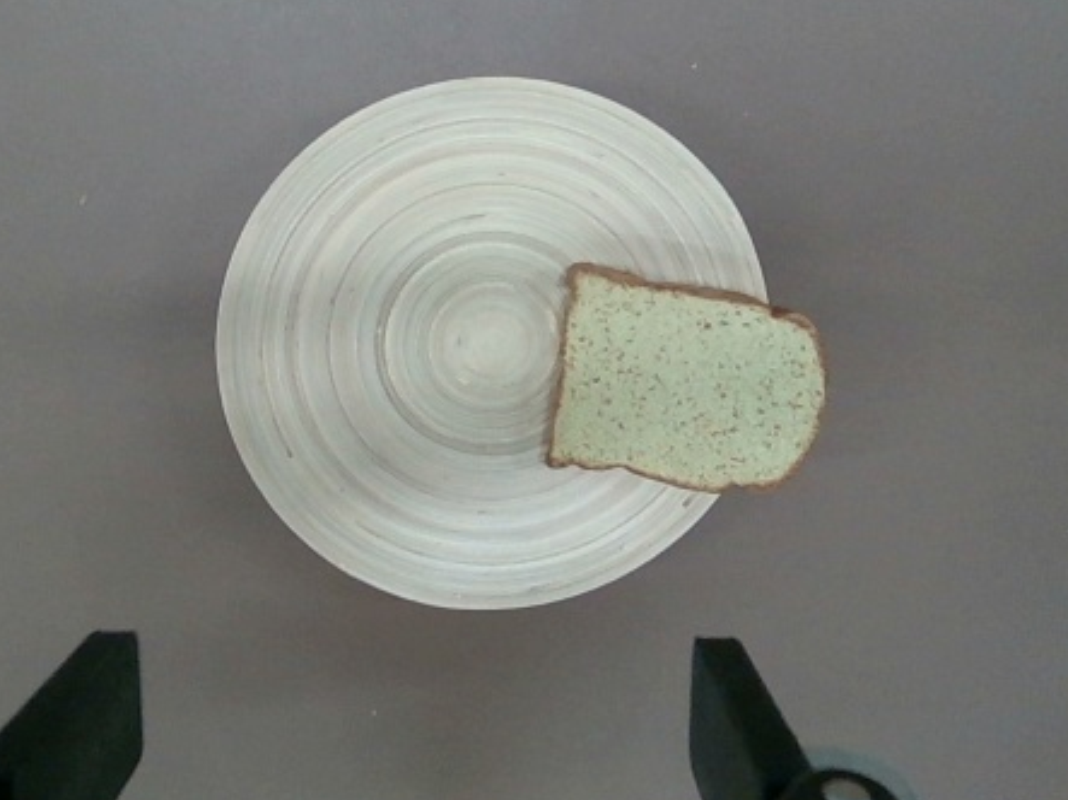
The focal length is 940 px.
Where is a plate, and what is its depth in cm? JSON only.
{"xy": [401, 261], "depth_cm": 51.7}
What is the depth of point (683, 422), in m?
0.506
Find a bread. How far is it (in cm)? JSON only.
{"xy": [690, 386], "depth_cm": 50.1}
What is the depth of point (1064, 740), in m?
0.622
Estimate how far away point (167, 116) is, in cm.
50.3
